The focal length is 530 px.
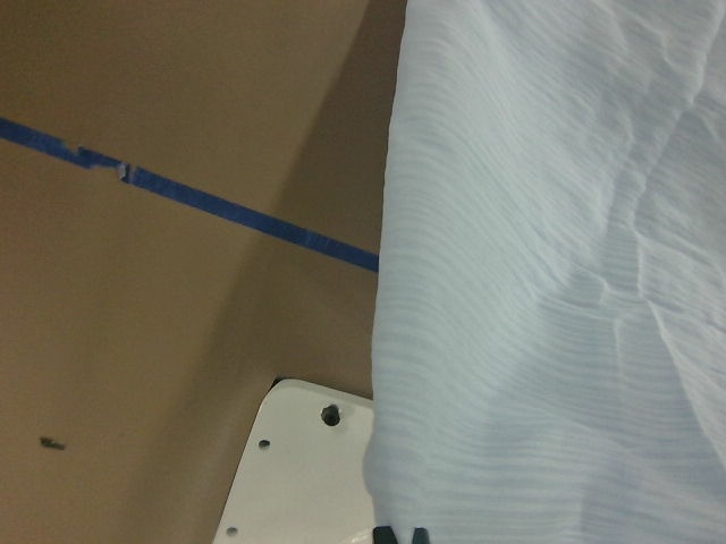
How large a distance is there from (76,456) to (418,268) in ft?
0.756

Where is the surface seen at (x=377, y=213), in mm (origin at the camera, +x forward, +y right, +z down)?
(295, 8, -34)

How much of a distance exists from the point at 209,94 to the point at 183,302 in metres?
0.112

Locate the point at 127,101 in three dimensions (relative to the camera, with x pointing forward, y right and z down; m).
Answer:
(0.270, -0.121, -0.089)

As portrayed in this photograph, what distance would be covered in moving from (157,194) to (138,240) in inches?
1.06

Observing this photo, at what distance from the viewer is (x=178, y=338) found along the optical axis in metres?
0.294

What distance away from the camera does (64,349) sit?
0.288 meters

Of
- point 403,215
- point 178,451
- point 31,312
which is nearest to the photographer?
point 403,215

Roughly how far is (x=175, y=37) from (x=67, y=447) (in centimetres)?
23.2

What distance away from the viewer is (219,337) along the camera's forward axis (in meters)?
0.296

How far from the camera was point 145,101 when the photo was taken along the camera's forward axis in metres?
0.271

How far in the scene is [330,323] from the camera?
30.2cm

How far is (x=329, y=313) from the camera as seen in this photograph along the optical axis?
300mm

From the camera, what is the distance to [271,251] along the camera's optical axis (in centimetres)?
29.0

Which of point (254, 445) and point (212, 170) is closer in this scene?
point (212, 170)

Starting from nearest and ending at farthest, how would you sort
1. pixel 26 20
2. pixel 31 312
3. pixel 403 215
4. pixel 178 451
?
pixel 403 215 < pixel 26 20 < pixel 31 312 < pixel 178 451

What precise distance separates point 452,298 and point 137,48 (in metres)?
0.200

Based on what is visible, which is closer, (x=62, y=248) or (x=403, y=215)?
(x=403, y=215)

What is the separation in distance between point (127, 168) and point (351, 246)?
0.124 m

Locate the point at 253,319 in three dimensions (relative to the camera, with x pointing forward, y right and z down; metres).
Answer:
(0.296, -0.062, 0.025)

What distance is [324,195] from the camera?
0.291 meters

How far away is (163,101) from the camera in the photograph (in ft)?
0.894

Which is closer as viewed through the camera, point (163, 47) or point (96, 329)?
point (163, 47)
